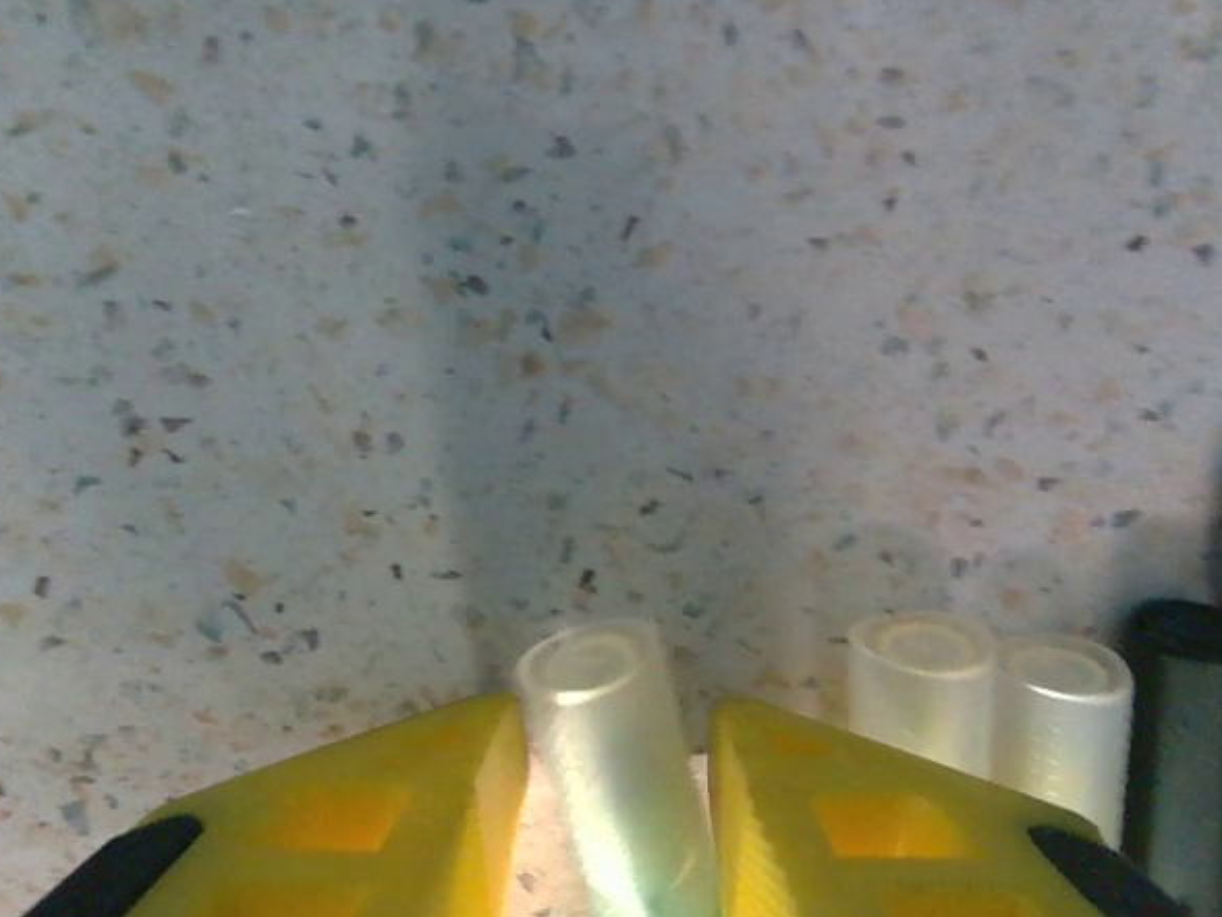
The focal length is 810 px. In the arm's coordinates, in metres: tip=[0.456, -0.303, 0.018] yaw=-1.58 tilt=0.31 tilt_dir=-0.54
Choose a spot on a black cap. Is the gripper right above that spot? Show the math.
Black cap: pixel (1191, 673)
Going straight down, the gripper lands at: (610, 739)
Offset right in the image: about 0.064 m
Offset up in the image: about 0.010 m
Image right, in the arm's axes = (cos(yaw), sin(yaw)) = (cos(-1.58), sin(-1.58)) = (-0.009, -1.000)
Image up, in the arm's axes = (-sin(yaw), cos(yaw)) = (1.000, -0.009)
Move = offset right * image right + offset up * image up = 0.064 * (-0.009, -1.000) + 0.010 * (1.000, -0.009) = (0.009, -0.064) m
Goal = tip + move = (0.456, -0.303) + (0.009, -0.064) = (0.465, -0.367) m
Distance to move = sqrt(0.009^2 + (-0.064)^2) = 0.065 m
Lined up (within 0.02 m)? 0.065 >= 0.02, so no
